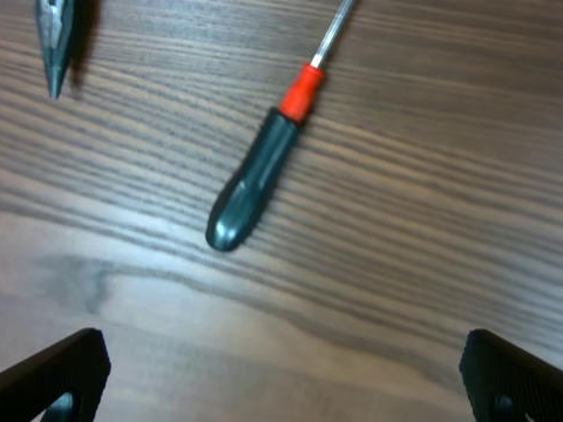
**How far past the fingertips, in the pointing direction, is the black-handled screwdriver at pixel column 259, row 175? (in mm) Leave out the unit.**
95

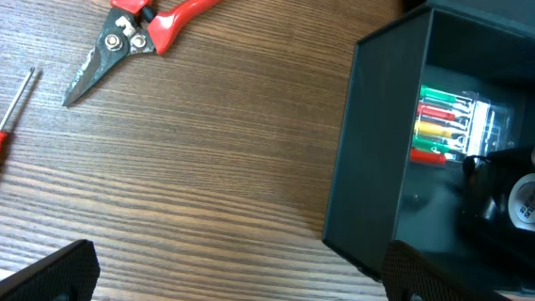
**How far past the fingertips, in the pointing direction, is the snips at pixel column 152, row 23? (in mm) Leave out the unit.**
168

